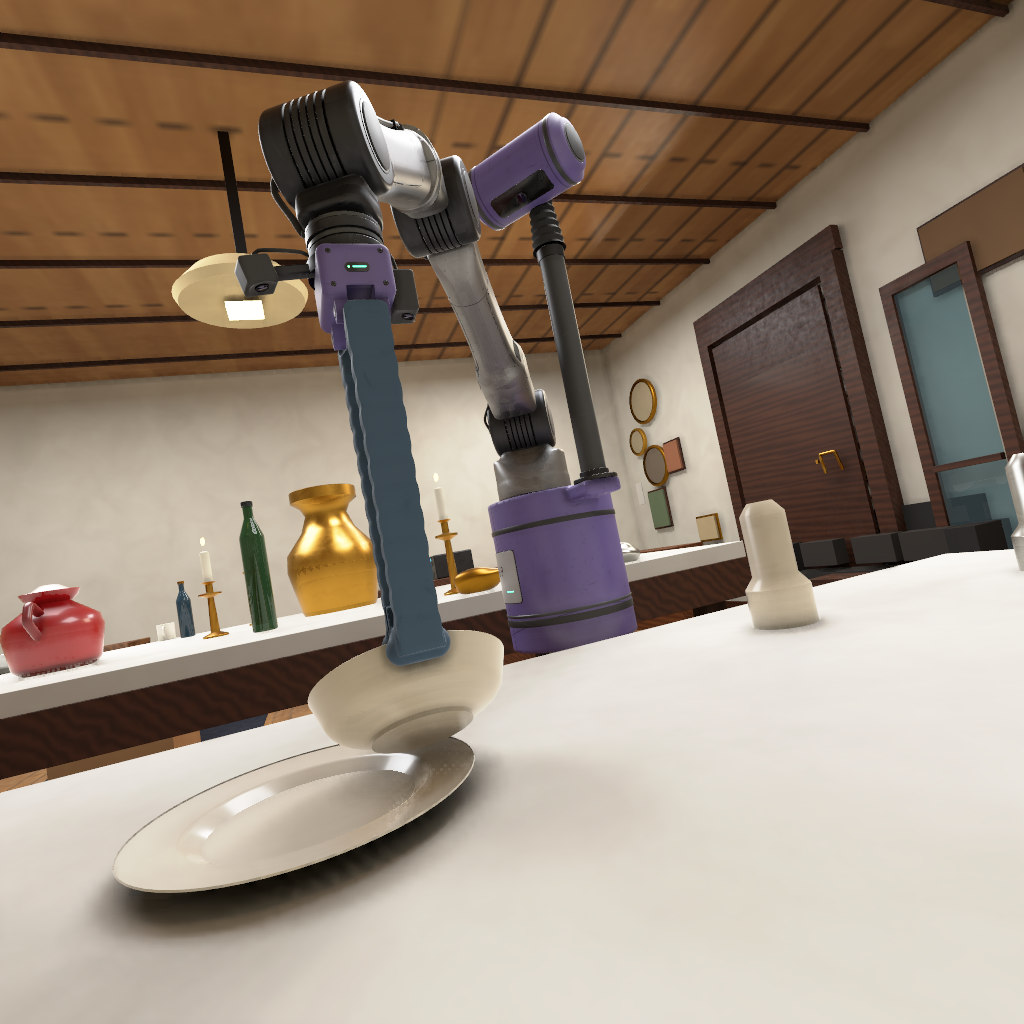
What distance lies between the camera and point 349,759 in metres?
0.59

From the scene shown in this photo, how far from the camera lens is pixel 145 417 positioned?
5483 mm

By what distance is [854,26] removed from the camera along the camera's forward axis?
2.95 m

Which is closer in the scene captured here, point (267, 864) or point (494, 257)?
point (267, 864)

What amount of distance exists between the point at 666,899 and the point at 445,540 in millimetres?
2020

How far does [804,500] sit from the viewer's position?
455.5cm

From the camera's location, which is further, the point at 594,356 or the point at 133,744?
the point at 594,356

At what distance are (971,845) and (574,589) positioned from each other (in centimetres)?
93.8

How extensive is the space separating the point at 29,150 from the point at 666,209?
12.418 ft

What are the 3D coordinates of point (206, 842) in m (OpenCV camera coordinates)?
(-0.245, 0.265, 0.470)

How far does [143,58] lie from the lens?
7.818 ft

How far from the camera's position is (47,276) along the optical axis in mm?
3739

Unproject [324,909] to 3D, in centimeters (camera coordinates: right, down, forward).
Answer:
(-11.1, 23.6, 34.8)

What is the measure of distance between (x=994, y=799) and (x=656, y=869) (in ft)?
0.64

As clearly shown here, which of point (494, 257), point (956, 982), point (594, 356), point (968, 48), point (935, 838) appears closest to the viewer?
point (956, 982)

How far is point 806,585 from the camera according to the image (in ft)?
2.98

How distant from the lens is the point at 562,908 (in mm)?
306

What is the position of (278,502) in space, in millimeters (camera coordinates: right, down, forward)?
(-2293, -93, 5757)

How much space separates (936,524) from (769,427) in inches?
57.80

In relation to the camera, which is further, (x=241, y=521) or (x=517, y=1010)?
(x=241, y=521)

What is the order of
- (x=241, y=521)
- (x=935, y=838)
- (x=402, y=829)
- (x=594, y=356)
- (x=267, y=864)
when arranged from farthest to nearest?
(x=594, y=356), (x=241, y=521), (x=402, y=829), (x=267, y=864), (x=935, y=838)

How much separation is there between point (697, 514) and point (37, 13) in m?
5.57

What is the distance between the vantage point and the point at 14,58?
91.58 inches
